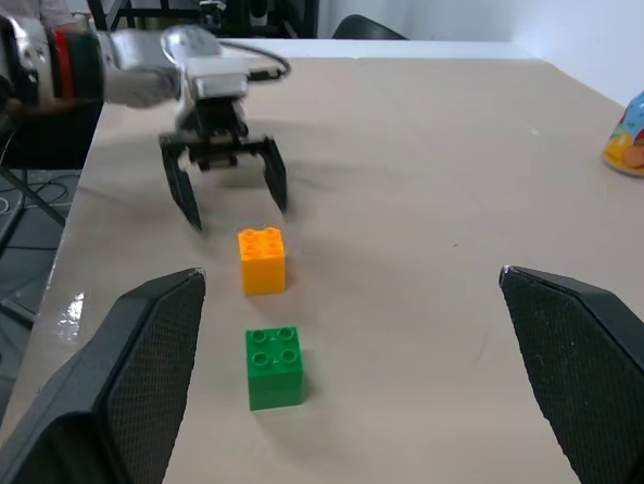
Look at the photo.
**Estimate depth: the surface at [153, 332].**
6.9 centimeters.

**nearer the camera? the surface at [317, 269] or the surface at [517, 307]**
The surface at [517, 307].

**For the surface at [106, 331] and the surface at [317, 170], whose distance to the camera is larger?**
The surface at [317, 170].

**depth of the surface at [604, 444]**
6.8 centimeters.

